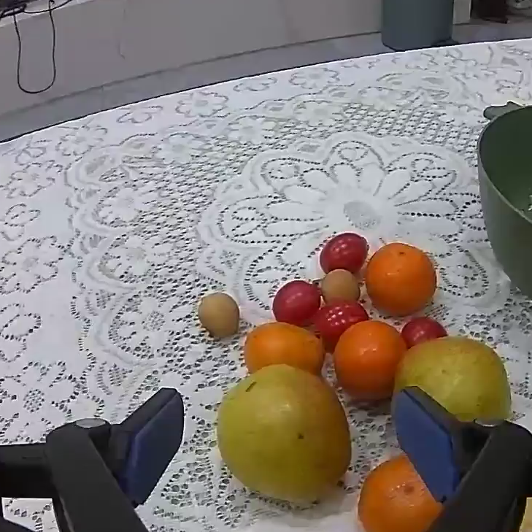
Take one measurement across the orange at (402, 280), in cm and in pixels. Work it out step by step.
True span ~ 4.6 cm
Opposite edges: (366, 268), (434, 291)
Apparent span = sqrt((434 - 366)**2 + (291 - 268)**2) = 72 px
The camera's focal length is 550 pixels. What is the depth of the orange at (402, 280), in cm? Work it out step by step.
Distance from the camera = focal length * true span / apparent span = 550 * 4.6 / 72 = 35.1 cm
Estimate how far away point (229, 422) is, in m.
0.245
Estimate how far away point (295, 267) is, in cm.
38.9
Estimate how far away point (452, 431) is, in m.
0.107
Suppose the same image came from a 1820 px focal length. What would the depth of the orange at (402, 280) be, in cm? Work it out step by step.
Distance from the camera = focal length * true span / apparent span = 1820 * 4.6 / 72 = 116.3 cm
